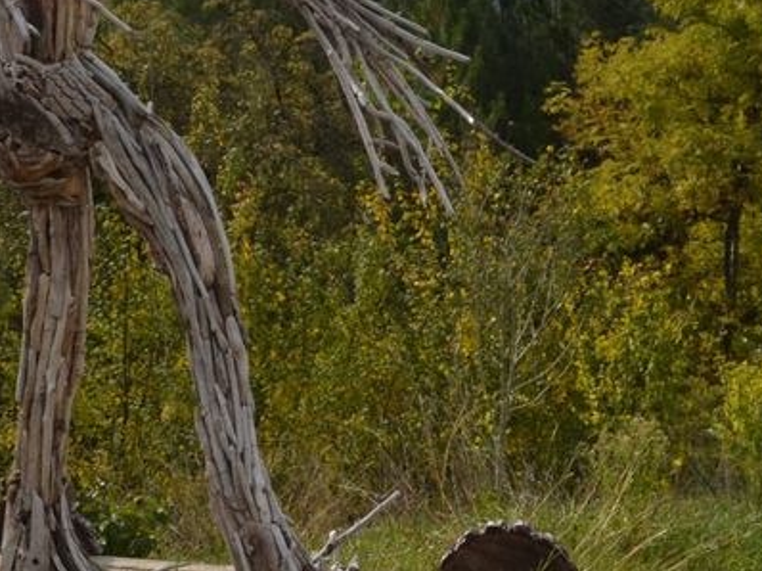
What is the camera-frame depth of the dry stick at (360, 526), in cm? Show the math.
Edge pixels: (315, 565), (394, 489)
True size across the line of sight ≈ 28.7 cm
Apparent size = sqrt((394 - 315)^2 + (565 - 489)^2) = 110 px
Focal length ≈ 1590 px
Depth = focal length * true size / apparent size = 1590 * 28.7 / 110 = 414.8 cm
